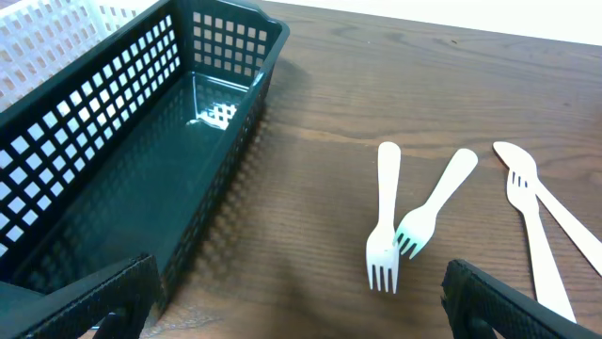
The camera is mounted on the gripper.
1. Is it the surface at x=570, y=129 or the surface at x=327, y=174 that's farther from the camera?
The surface at x=570, y=129
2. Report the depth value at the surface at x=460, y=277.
8.7 centimetres
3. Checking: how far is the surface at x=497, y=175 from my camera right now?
30.9 centimetres
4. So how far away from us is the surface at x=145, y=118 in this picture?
30.7 centimetres
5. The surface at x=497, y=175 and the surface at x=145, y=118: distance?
36.2 centimetres
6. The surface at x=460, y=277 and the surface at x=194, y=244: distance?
19.2 centimetres
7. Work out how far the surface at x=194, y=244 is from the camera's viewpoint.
23.0 centimetres
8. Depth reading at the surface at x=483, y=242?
25.7 centimetres
